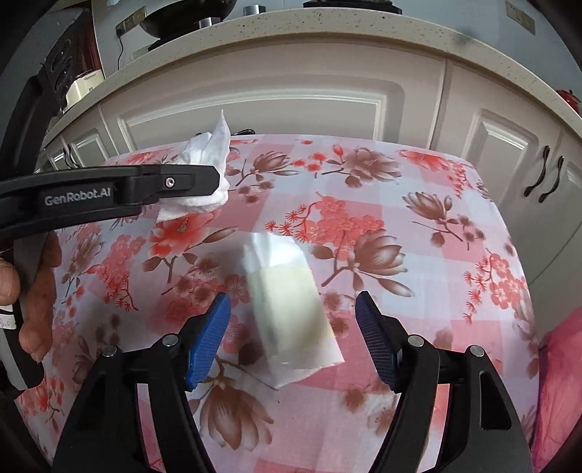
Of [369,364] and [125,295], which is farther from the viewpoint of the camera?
[125,295]

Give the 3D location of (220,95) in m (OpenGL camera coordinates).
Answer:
(-0.124, 0.250, -0.315)

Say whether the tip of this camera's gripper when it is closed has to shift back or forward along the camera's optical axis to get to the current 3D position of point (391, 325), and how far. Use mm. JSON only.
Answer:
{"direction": "back", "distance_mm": 45}

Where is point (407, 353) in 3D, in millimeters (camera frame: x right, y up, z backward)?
(43, -42, -68)

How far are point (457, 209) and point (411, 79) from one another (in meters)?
0.197

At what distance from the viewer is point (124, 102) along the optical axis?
32.8cm

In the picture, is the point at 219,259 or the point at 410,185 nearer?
the point at 219,259

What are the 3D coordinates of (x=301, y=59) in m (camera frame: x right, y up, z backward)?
(0.013, 0.260, -0.245)

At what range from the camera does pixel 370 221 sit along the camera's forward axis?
197 millimetres

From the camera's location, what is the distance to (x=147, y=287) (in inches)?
6.65

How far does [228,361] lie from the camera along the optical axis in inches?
5.09

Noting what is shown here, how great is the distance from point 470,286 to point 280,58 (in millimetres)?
363

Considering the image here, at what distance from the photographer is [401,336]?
3.00 inches

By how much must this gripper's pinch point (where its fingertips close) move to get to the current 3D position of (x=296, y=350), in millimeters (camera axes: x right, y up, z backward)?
(1, -30, 5)

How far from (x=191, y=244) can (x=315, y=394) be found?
0.164 m

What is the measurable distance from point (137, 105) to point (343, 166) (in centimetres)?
46.1

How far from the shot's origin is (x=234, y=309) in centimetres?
15.4

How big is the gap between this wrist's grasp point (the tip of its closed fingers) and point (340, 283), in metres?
0.046

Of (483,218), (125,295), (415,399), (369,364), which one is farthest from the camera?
(483,218)

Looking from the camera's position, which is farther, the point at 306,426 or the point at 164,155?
the point at 164,155

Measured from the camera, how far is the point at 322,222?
200 millimetres

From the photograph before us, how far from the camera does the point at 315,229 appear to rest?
19.6 cm

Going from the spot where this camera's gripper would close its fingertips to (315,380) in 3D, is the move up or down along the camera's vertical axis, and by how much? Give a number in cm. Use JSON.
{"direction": "down", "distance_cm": 4.9}

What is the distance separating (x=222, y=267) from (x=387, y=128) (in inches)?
12.37

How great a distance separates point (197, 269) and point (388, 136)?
331 mm

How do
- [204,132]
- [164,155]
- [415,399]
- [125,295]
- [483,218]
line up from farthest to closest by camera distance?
[204,132] → [164,155] → [483,218] → [125,295] → [415,399]

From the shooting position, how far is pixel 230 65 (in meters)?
0.265
